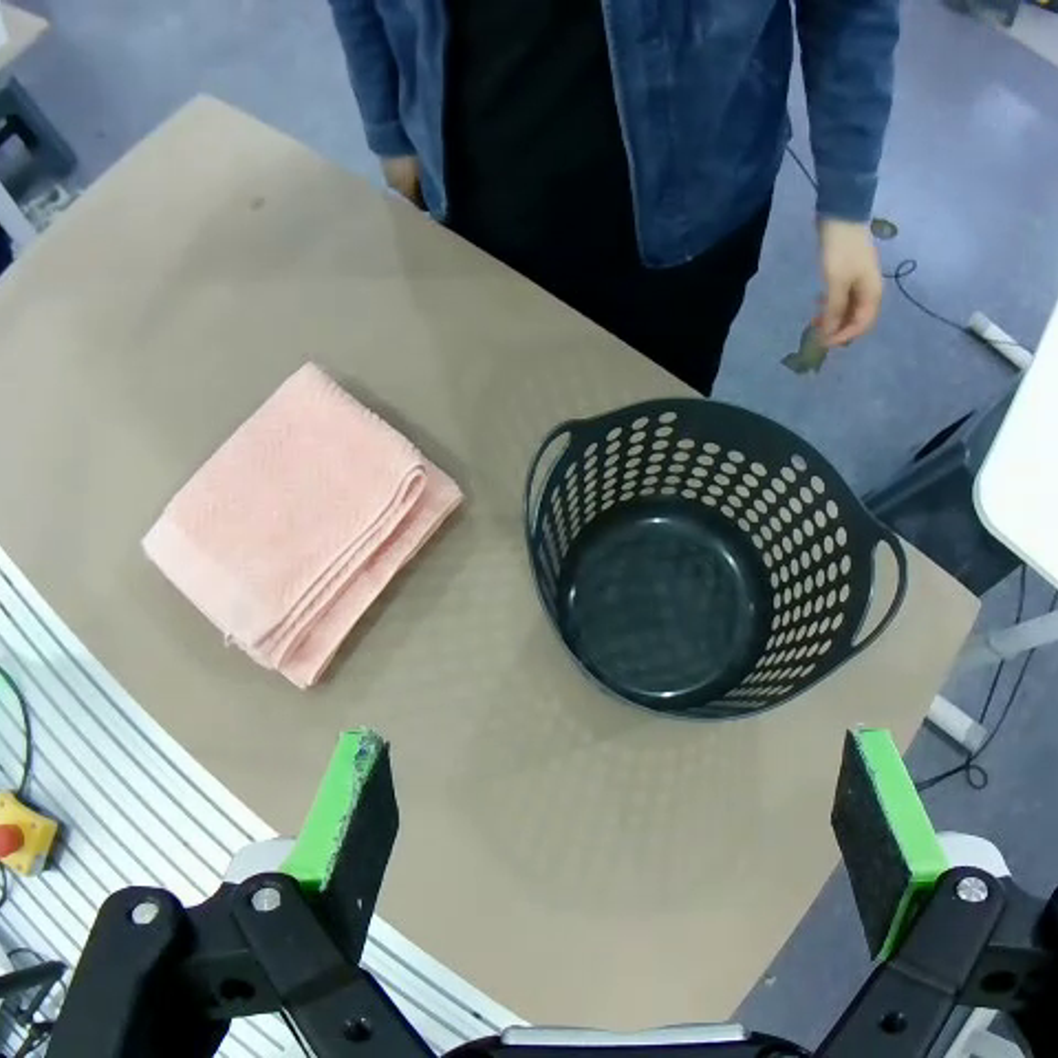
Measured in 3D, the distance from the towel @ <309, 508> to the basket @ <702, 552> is 37 cm.
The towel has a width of 24 cm.
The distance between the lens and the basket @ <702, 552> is 76 cm.
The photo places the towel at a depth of 69 cm.
